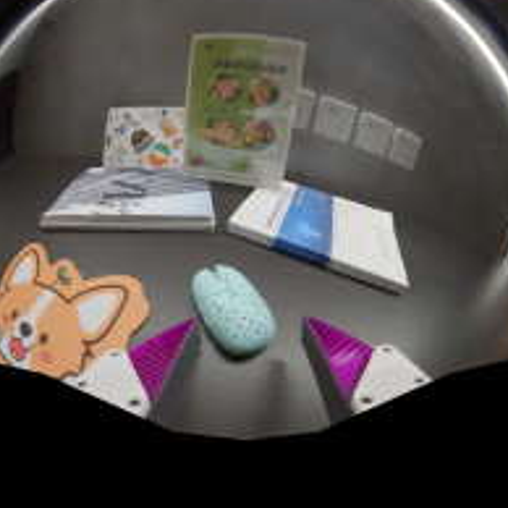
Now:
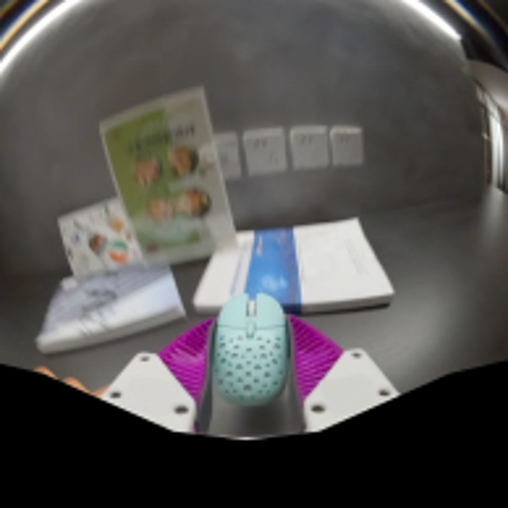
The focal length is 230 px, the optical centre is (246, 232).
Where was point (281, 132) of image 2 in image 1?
[355, 109]
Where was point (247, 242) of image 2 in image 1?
[290, 189]
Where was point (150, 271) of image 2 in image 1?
[187, 181]
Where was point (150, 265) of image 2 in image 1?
[188, 177]
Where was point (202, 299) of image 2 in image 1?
[237, 221]
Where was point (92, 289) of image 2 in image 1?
[121, 180]
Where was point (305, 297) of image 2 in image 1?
[335, 253]
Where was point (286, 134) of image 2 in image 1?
[358, 113]
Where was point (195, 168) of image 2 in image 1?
[271, 105]
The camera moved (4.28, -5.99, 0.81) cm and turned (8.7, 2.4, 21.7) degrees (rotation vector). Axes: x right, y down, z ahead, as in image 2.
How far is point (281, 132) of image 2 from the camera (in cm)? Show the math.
Match in image 1: (355, 109)
Lens distortion: too large to triangulate
Estimated depth ~ 45.1 cm
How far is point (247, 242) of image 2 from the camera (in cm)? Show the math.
Match in image 1: (290, 189)
Lens distortion: small
Without the rotation = (290, 189) rotated by (-8.7, -2.4, -21.7) degrees = (267, 213)
Shift in y = 213 - 242 = -29 px
Pixels from centre = 213 - 232 = -19 px
Depth = (focal length * move down - pixels from centre * move ahead) / shift = (230 * (-5.99) - (-19) * 0.81) / (-29) = (-1377.7 - (-15.39)) / (-29) = -1362.31 / (-29) = 47.0 cm
